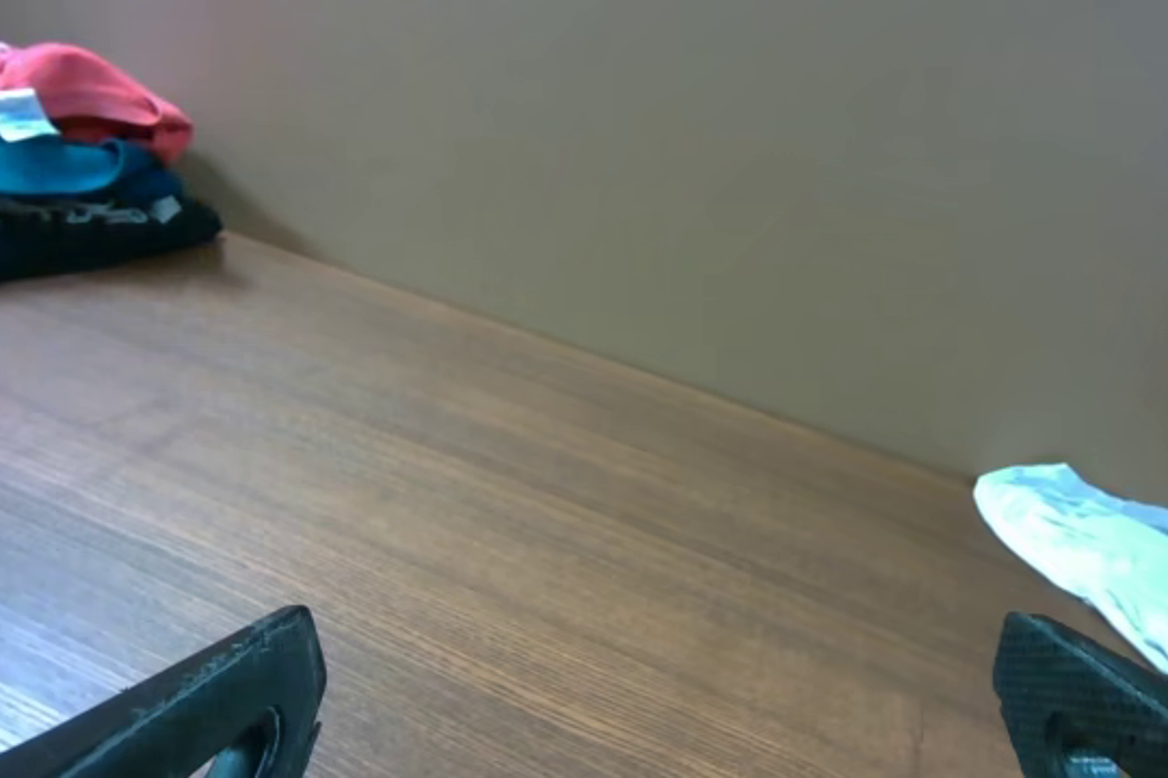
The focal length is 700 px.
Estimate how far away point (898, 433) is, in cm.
60.8
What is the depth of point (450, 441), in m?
0.469
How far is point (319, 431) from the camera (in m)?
0.446
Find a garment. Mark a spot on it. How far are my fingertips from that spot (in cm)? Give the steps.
Where the fingertips would meet: pixel (673, 644), depth ≈ 9.5 cm
Garment: pixel (102, 106), depth ≈ 54.1 cm
Ahead = object depth - fingertip depth = 54.1 - 9.5 = 44.6 cm
Right of the fingertips ≈ -44.5 cm
Down from the fingertips ≈ -25.3 cm
Distance = sqrt(ahead^2 + right^2 + down^2) = sqrt(44.6^2 + (-44.5)^2 + (-25.3)^2) = 67.9 cm
